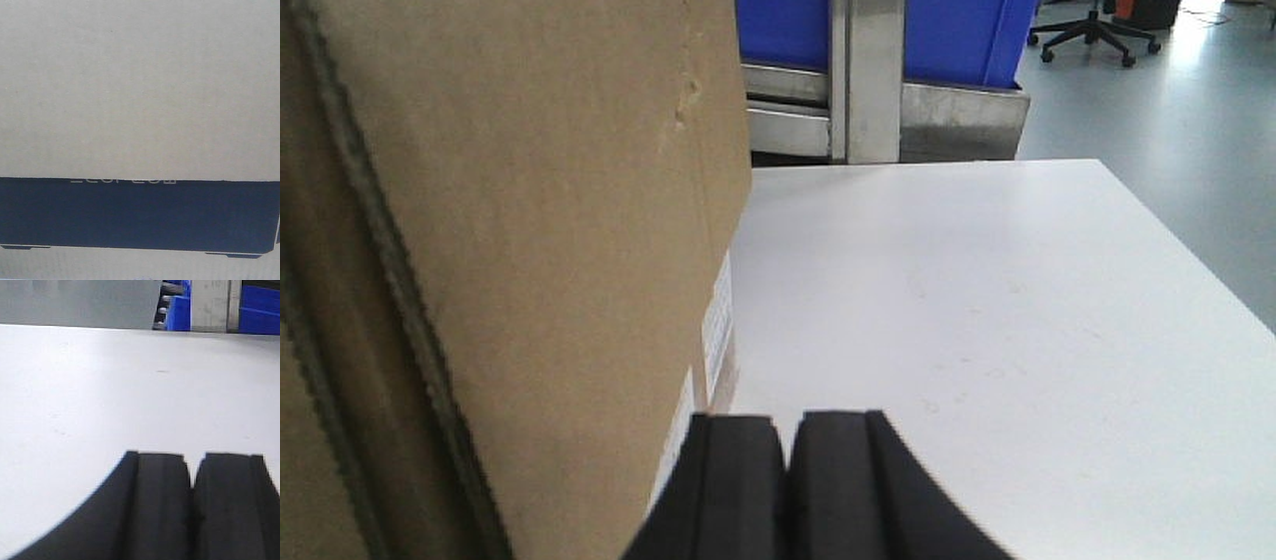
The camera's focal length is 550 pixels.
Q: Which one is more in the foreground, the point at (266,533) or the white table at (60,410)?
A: point at (266,533)
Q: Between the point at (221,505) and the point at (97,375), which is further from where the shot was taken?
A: point at (97,375)
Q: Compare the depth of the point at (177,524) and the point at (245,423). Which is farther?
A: point at (245,423)
